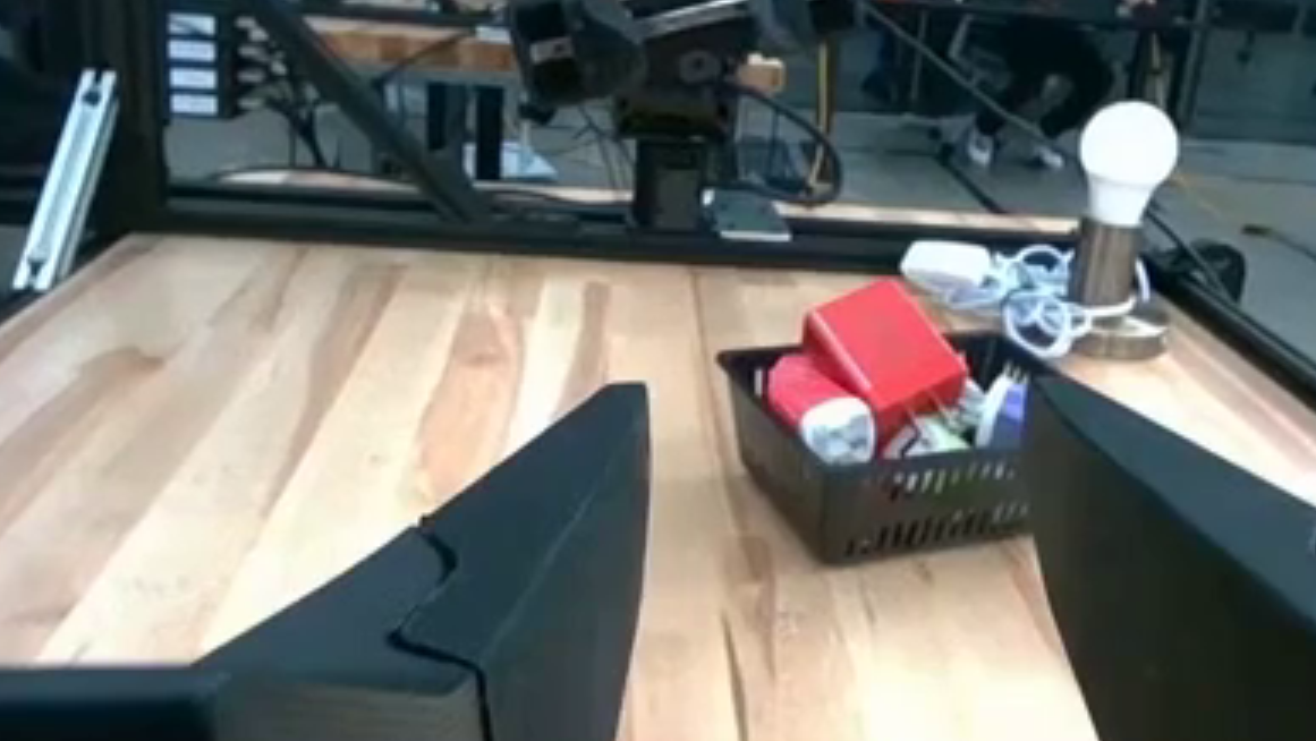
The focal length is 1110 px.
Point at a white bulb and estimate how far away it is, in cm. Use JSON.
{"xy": [1127, 141], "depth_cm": 68.3}
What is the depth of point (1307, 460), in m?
0.579
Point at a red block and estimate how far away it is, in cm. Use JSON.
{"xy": [872, 341], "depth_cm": 45.4}
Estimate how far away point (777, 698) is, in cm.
36.7
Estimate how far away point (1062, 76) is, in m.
4.465
